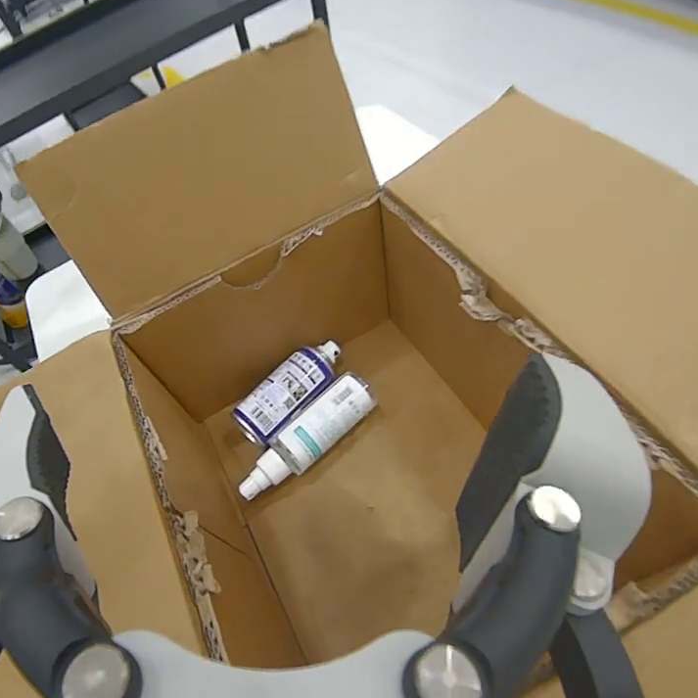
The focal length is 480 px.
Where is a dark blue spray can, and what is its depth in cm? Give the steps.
Position in the image: (285, 393)
Edge pixels: (244, 433), (334, 343)
Size in pixels = sqrt((334 - 244)^2 + (433 - 343)^2) = 127 px
True size: about 11.5 cm
Distance = focal length * true size / size in pixels = 480 * 11.5 / 127 = 43.5 cm
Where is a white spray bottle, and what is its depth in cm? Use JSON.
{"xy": [311, 431], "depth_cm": 38.6}
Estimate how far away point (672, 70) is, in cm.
160.9
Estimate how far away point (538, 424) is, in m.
0.080
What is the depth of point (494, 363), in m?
0.320
